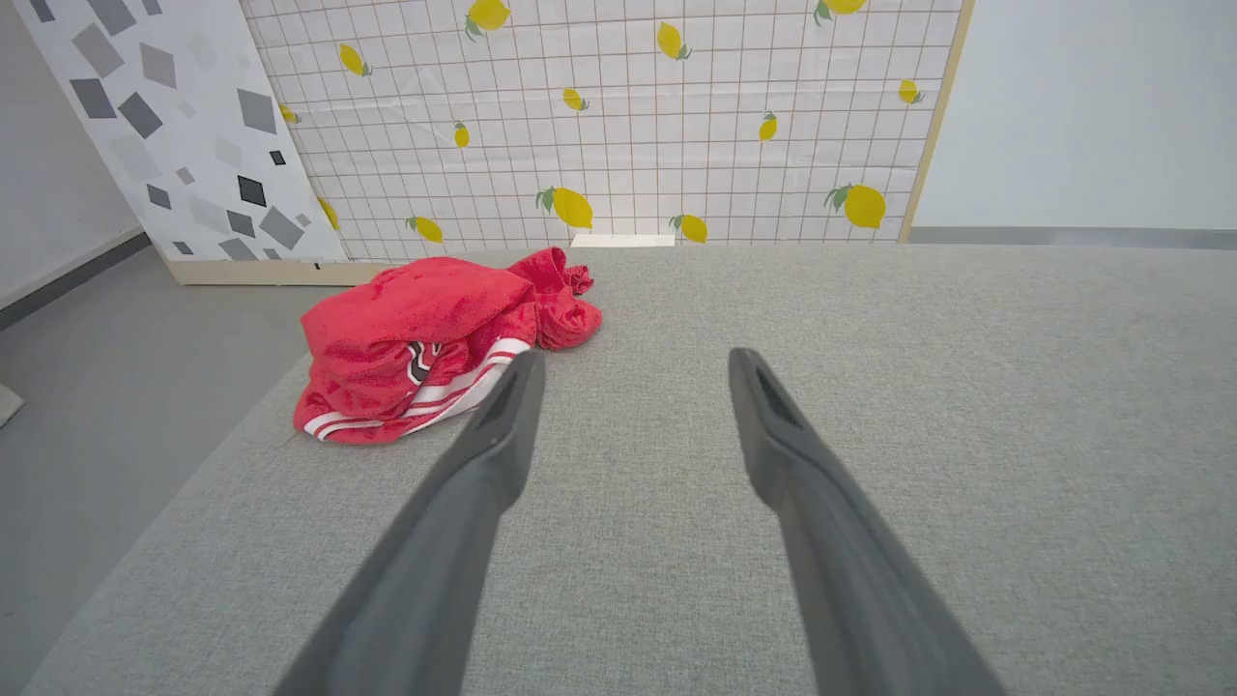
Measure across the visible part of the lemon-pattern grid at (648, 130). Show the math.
Real span ≈ 122.4 cm
Endpoints: (291, 130), (928, 130)
Apparent span = 928 - 291 = 637 px
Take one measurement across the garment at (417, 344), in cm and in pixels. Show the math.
Real span ≈ 22.4 cm
Endpoints: (304, 389), (588, 276)
Apparent span = sqrt((588 - 304)^2 + (389 - 276)^2) = 306 px
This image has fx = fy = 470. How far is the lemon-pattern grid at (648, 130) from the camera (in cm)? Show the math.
Depth = focal length * real span / apparent span = 470 * 122.4 / 637 = 90.3 cm
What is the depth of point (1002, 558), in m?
0.207
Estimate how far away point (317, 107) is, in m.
0.906
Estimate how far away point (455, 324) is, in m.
0.284
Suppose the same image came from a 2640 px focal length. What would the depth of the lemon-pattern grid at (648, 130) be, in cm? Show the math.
Depth = focal length * real span / apparent span = 2640 * 122.4 / 637 = 507.3 cm
